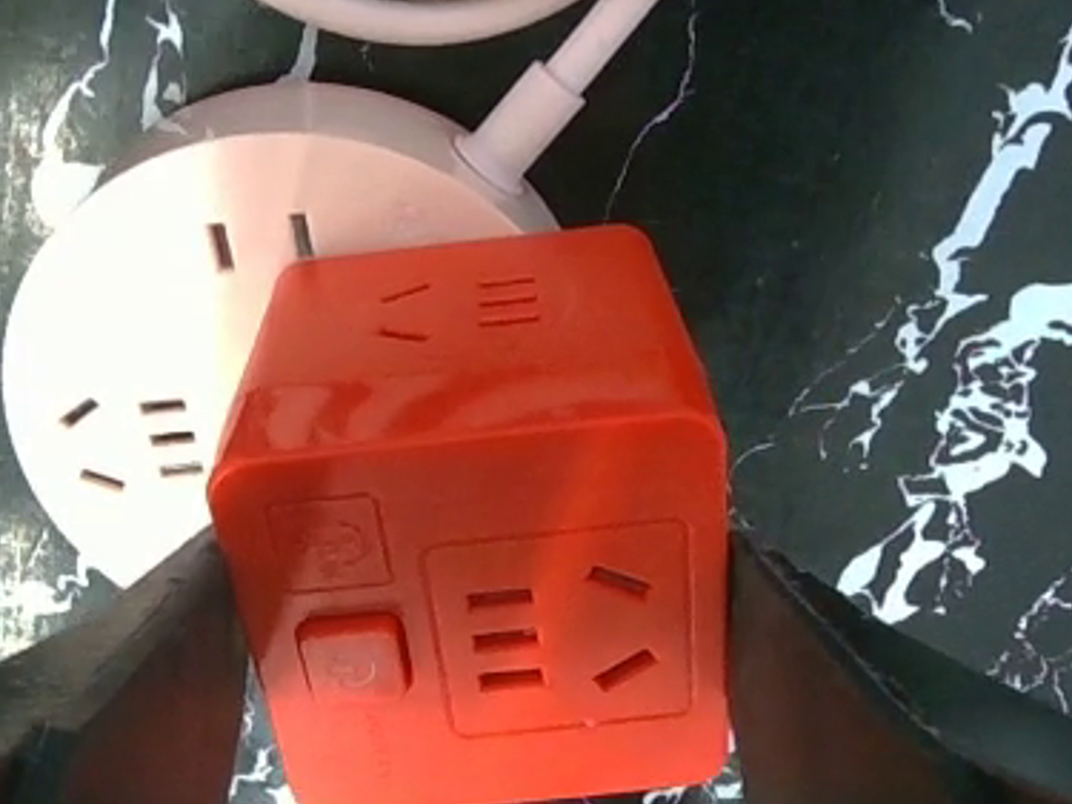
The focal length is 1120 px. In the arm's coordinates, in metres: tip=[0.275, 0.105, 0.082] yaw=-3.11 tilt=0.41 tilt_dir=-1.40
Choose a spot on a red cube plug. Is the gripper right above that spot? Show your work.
Red cube plug: at (473, 507)
Going straight down, the gripper lands at: (486, 544)
Error right in the picture ≈ 0.000 m
Error up in the picture ≈ 0.016 m
Picture right, in the arm's axes = (cos(yaw), sin(yaw)) = (cos(-3.11), sin(-3.11)) = (-1.000, -0.032)
Picture up, in the arm's axes = (-sin(yaw), cos(yaw)) = (0.032, -1.000)
Move = error right * picture right + error up * picture up = 0.000 * (-1.000, -0.032) + 0.016 * (0.032, -1.000) = (0.001, -0.016) m
New position = tip + move = (0.275, 0.105) + (0.001, -0.016) = (0.276, 0.089) m
Length of the move = sqrt(0.001^2 + (-0.016)^2) = 0.016 m
Lined up (within 0.02 m)? 0.016 < 0.02, so yes
